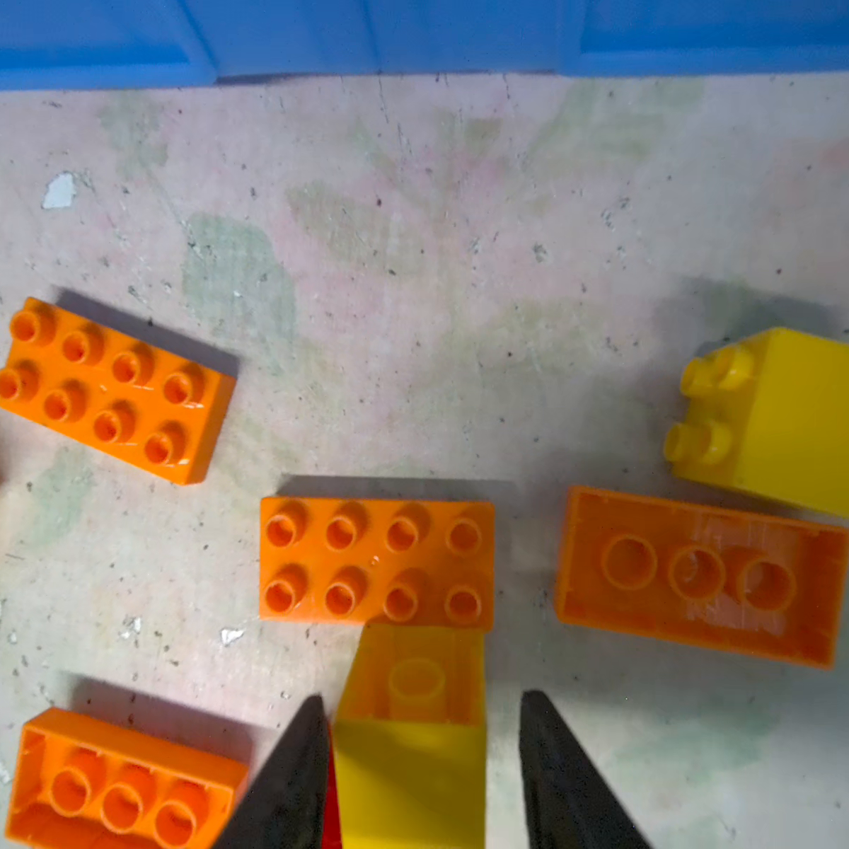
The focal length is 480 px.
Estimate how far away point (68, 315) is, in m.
0.141
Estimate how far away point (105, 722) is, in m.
0.143
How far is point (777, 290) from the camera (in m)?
0.127
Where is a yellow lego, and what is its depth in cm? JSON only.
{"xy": [824, 426], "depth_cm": 9.8}
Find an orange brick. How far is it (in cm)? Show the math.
Location: (683, 573)
Edge pixels: (561, 555), (842, 599)
Size in the image = √((842 − 561)² + (599 − 555)²) = 284 px
True size ≈ 6.7 cm
Depth = focal length × true size ÷ size in the image = 480 × 6.7 ÷ 284 = 11.3 cm
